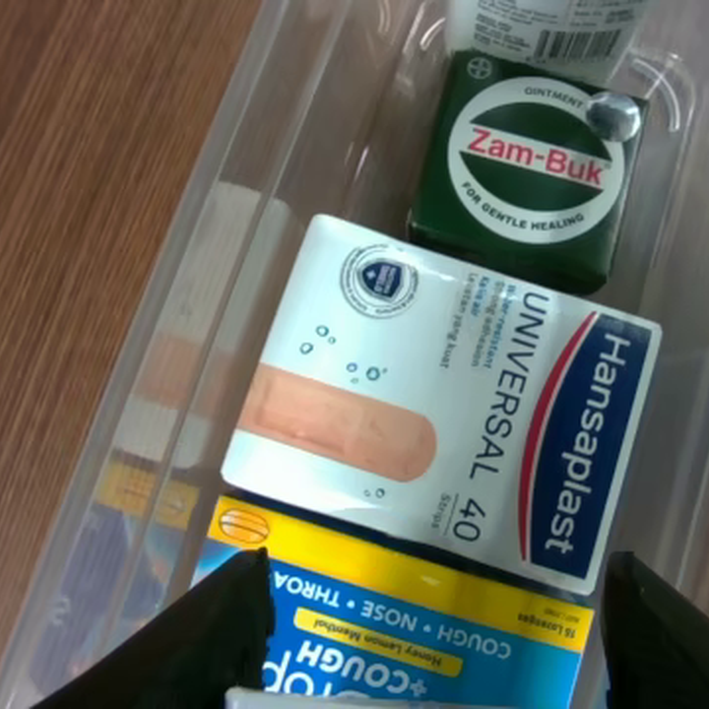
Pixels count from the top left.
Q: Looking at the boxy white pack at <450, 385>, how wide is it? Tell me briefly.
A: The boxy white pack at <450, 385> is roughly 10.5cm across.
